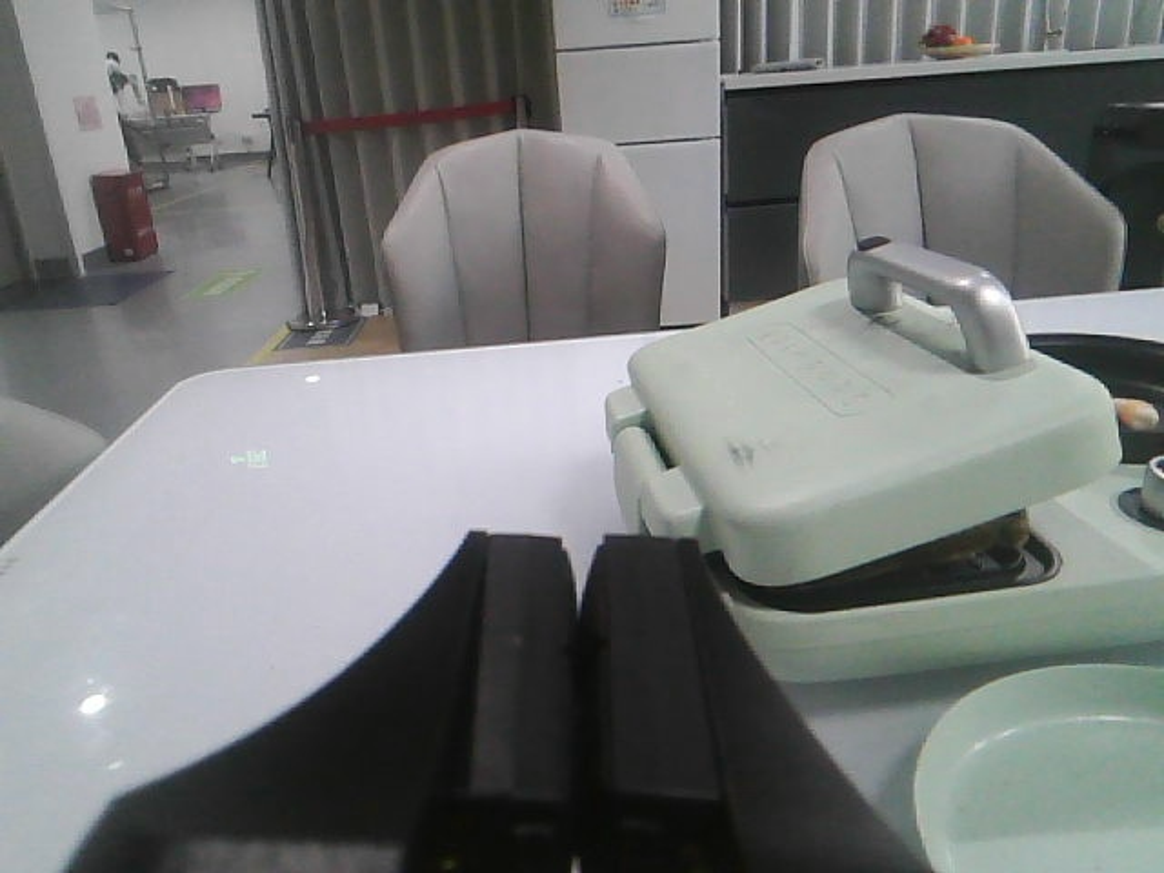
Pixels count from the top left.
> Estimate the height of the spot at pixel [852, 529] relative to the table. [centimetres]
9.6 cm
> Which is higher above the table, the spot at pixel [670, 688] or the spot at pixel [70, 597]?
the spot at pixel [670, 688]
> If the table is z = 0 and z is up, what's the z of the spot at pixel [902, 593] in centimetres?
5.8 cm
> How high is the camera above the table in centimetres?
27.2 cm
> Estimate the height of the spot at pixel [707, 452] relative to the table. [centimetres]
10.1 cm
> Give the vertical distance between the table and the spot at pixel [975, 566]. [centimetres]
6.2 cm
